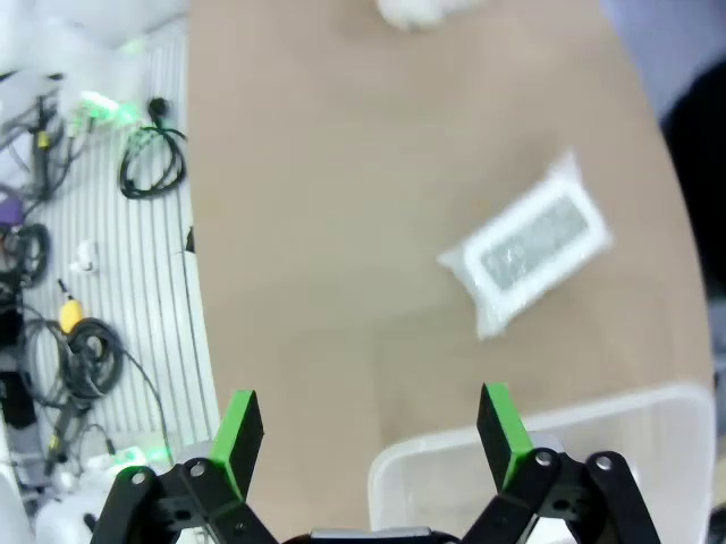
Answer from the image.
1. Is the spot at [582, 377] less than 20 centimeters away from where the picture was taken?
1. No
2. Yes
1.
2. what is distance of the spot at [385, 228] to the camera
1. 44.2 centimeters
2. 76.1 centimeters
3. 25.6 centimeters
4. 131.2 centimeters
1.
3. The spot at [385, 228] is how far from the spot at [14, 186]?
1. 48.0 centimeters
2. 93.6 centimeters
2.
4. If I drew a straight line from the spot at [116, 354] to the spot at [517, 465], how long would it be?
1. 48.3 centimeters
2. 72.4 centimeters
2.
